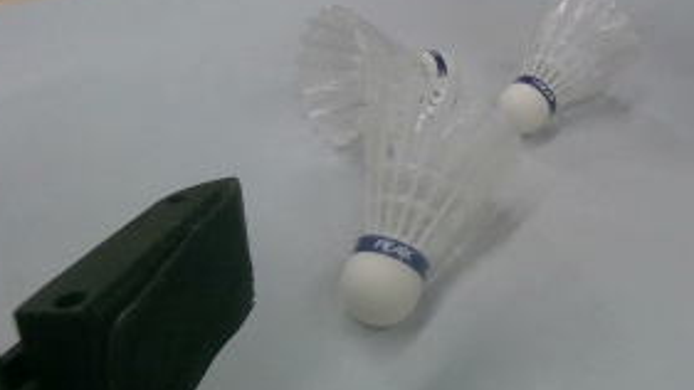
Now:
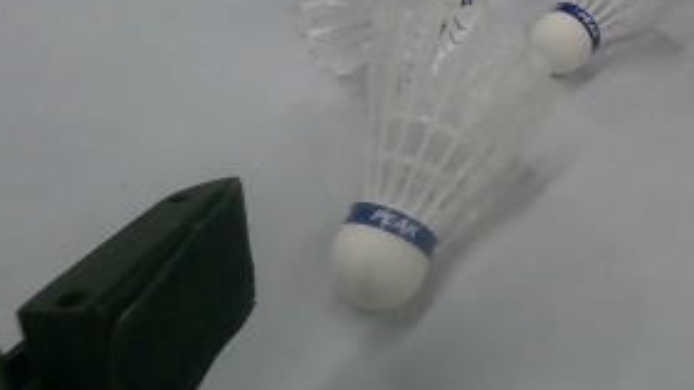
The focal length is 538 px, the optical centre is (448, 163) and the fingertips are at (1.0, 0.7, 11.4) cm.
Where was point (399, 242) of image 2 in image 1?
[397, 264]
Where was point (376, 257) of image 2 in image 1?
[379, 277]
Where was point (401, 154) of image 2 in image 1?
[395, 195]
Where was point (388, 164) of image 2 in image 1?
[385, 203]
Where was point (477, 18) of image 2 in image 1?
[450, 86]
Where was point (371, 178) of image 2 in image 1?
[372, 216]
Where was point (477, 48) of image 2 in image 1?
[451, 108]
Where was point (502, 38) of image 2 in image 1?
[470, 100]
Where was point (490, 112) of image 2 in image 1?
[465, 158]
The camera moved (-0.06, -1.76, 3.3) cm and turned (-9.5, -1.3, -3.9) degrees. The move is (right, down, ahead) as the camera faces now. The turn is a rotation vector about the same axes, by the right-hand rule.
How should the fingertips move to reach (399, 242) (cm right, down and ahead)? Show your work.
In image 1: (397, 264)
Lens distortion: small
Without the rotation = (397, 264) rotated by (9.5, 1.3, 3.9) degrees = (406, 170)
Disparity in y = 170 - 242 = -72 px
Pixels from centre = 170 - 163 = 7 px
Depth = (focal length * move down - pixels from centre * move ahead) / disparity = (538 * (-1.76) - 7 * 3.3) / (-72) = (-946.88 - 23.1) / (-72) = -969.98 / (-72) = 13.5 cm
Right of the camera = (x - centre x) * depth / focal length = (399 - 448) * 13.5 / 538 = -1.2 cm
Down from the camera = (y - centre y) * depth / focal length = (242 - 163) * 13.5 / 538 = 2.0 cm
Offset = (right, down, depth) - fingertips = (-1.2, 2.0, 13.5) - (1.0, 0.7, 11.4) = (-2.2, 1.3, 2.1) cm
Is that point where the fingertips would close? no
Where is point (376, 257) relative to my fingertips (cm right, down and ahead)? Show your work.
In image 1: (379, 277)
Lens distortion: small
Without the rotation = (379, 277) rotated by (9.5, 1.3, 3.9) degrees = (388, 182)
Disparity in y = 182 - 257 = -75 px
Pixels from centre = 182 - 163 = 19 px
Depth = (focal length * move down - pixels from centre * move ahead) / disparity = (538 * (-1.76) - 19 * 3.3) / (-75) = (-946.88 - 62.7) / (-75) = -1009.58 / (-75) = 13.5 cm
Right of the camera = (x - centre x) * depth / focal length = (376 - 448) * 13.5 / 538 = -1.8 cm
Down from the camera = (y - centre y) * depth / focal length = (257 - 163) * 13.5 / 538 = 2.4 cm
Offset = (right, down, depth) - fingertips = (-1.8, 2.4, 13.5) - (1.0, 0.7, 11.4) = (-2.8, 1.7, 2.1) cm
Is that point where the fingertips would close? no
